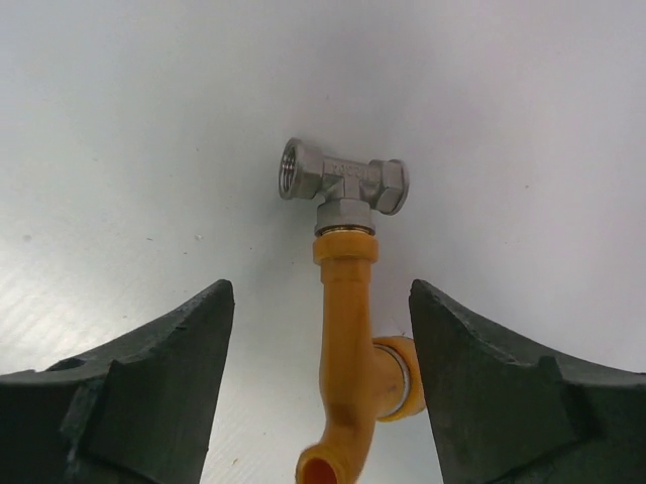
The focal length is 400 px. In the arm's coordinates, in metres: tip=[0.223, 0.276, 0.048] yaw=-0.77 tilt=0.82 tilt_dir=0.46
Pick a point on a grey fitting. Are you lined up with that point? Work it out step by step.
Grey fitting: pixel (355, 189)
Where the gripper would land if lowered straight down: (291, 265)
Gap right in the picture ≈ 0.022 m
Gap up in the picture ≈ 0.036 m
Picture right, in the arm's axes = (cos(yaw), sin(yaw)) = (cos(-0.77), sin(-0.77)) = (0.718, -0.696)
Picture up, in the arm's axes = (-sin(yaw), cos(yaw)) = (0.696, 0.718)
Move = gap right × picture right + gap up × picture up = 0.022 × (0.718, -0.696) + 0.036 × (0.696, 0.718) = (0.041, 0.011) m
Goal = tip + move = (0.223, 0.276) + (0.041, 0.011) = (0.264, 0.287) m
Length of the move = √(0.041² + 0.011²) = 0.042 m
Lined up (within 0.02 m)? 0.042 ≥ 0.02, so no
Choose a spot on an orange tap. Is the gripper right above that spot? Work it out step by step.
Orange tap: pixel (370, 382)
Where the gripper would land if lowered straight down: (291, 265)
Gap right in the picture ≈ 0.018 m
Gap up in the picture ≈ -0.039 m
Picture right, in the arm's axes = (cos(yaw), sin(yaw)) = (cos(-0.77), sin(-0.77)) = (0.718, -0.696)
Picture up, in the arm's axes = (-sin(yaw), cos(yaw)) = (0.696, 0.718)
Move = gap right × picture right + gap up × picture up = 0.018 × (0.718, -0.696) + (-0.039) × (0.696, 0.718) = (-0.014, -0.041) m
Goal = tip + move = (0.223, 0.276) + (-0.014, -0.041) = (0.209, 0.235) m
Length of the move = √((-0.014)² + (-0.041)²) = 0.043 m
Lined up (within 0.02 m)? 0.043 ≥ 0.02, so no
